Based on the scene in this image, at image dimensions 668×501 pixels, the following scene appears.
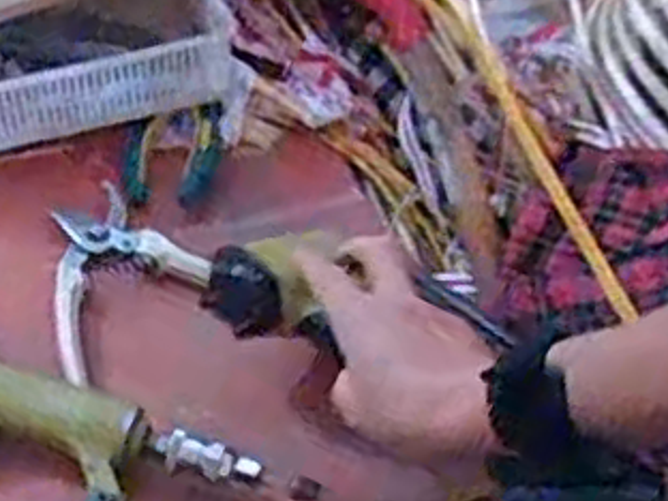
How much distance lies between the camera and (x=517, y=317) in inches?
29.35

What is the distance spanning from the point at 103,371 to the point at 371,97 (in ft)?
1.04

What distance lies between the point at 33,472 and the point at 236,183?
25.7 centimetres

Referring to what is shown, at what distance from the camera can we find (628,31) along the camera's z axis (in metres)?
0.94

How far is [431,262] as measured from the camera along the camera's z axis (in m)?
0.82

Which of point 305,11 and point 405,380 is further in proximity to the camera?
point 305,11

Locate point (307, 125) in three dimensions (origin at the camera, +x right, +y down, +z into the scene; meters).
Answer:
(-0.019, -0.087, 0.859)

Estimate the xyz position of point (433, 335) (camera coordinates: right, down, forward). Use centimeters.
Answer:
(4.7, 4.0, 58.0)

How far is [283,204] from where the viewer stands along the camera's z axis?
0.82 meters

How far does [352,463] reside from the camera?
2.229 feet

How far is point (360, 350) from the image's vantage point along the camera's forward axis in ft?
1.91

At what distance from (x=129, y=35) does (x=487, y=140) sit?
27.0 centimetres

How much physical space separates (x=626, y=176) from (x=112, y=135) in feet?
1.11

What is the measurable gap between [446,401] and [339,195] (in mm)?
310

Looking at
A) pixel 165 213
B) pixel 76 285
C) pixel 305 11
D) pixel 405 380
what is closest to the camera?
pixel 405 380

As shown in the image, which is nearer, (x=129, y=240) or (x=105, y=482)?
(x=105, y=482)

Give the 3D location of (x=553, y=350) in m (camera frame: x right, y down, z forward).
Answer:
(0.089, 0.041, 0.507)

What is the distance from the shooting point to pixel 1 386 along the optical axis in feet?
2.08

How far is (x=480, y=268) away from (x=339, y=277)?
0.18 meters

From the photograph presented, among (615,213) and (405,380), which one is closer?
(405,380)

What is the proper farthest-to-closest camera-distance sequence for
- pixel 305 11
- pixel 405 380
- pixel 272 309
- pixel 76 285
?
1. pixel 305 11
2. pixel 76 285
3. pixel 272 309
4. pixel 405 380

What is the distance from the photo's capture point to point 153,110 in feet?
2.73

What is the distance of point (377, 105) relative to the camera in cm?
90.4
